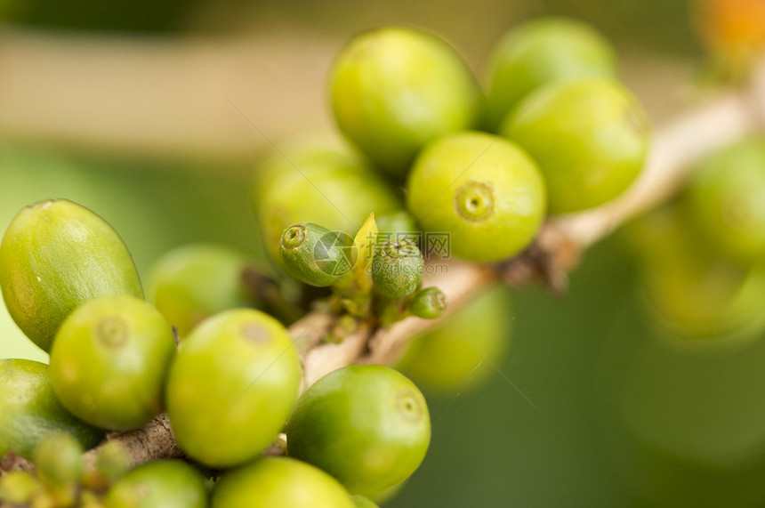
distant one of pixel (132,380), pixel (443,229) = pixel (443,229)
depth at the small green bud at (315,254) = 9.6 centimeters
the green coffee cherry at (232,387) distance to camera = 8.7 centimeters
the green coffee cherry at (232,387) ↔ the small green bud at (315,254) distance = 1.6 centimeters
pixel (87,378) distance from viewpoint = 9.0 centimeters
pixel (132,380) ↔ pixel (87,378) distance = 0.4 centimeters
